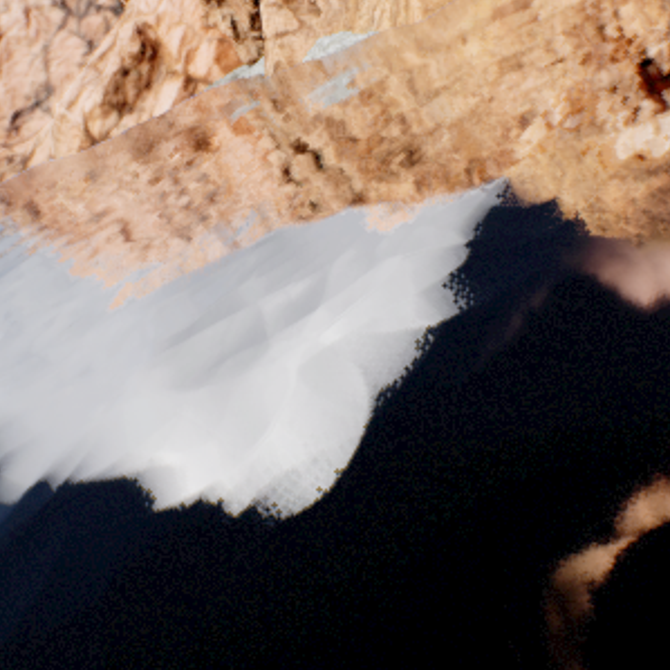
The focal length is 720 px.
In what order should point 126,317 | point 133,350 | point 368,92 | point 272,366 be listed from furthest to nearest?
point 368,92 → point 126,317 → point 133,350 → point 272,366

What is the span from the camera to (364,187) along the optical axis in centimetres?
1924

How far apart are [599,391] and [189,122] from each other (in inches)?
1667

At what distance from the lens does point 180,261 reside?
21.5m

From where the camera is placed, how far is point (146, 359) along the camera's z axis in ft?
54.0

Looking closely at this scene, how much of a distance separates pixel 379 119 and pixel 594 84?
8324 millimetres

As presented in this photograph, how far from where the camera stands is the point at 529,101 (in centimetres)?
1894

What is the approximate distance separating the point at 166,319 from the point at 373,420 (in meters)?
8.71

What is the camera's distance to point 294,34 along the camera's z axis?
1832 inches

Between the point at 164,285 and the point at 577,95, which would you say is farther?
the point at 164,285

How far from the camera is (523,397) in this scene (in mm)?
9836

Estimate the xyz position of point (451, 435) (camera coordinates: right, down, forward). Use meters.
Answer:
(1.48, 1.22, 9.88)

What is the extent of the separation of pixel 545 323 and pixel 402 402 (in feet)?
7.85

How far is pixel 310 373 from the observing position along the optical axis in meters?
12.7

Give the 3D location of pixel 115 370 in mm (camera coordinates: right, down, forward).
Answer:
(-5165, 743, 16781)

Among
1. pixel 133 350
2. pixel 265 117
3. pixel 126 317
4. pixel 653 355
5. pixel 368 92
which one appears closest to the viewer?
pixel 653 355

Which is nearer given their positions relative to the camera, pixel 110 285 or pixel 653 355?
pixel 653 355

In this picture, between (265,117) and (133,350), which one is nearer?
(133,350)

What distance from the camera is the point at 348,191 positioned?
771 inches

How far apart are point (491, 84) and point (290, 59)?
91.6 ft

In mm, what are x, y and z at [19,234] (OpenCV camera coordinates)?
(-18509, -5953, 40227)

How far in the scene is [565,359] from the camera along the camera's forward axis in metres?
10.1

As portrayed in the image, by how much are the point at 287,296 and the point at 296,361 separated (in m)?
2.84
